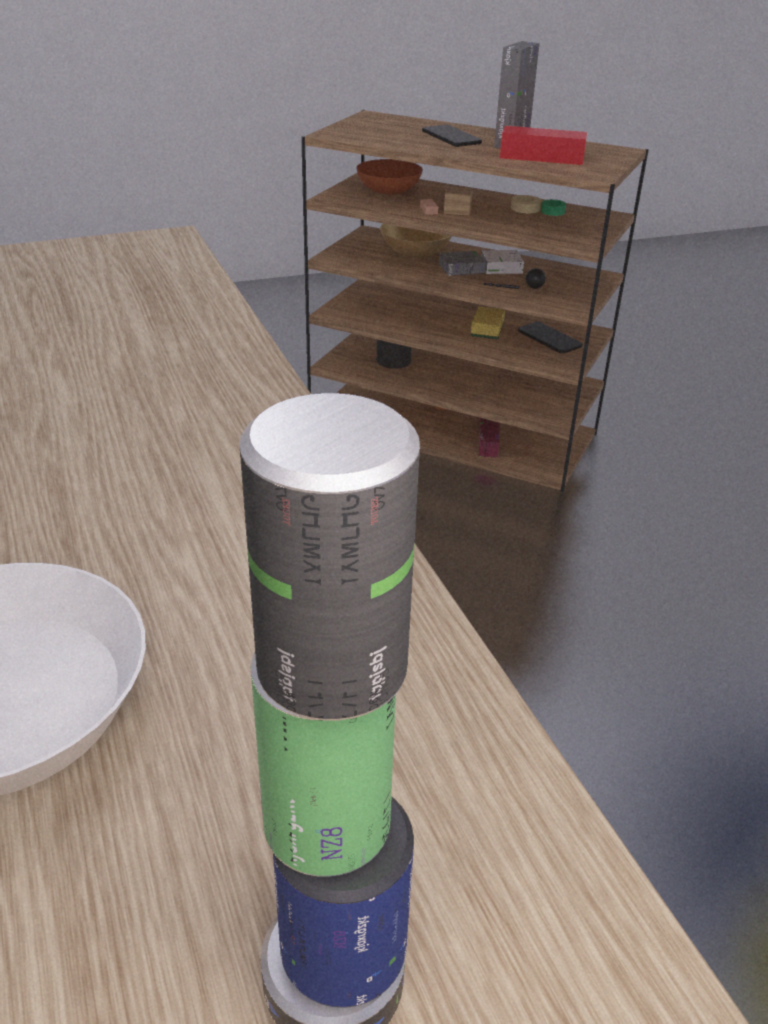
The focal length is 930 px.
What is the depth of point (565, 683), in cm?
162.4
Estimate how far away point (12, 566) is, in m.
0.813
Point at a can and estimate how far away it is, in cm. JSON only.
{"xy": [330, 551], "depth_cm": 33.2}
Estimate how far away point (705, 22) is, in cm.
309.6
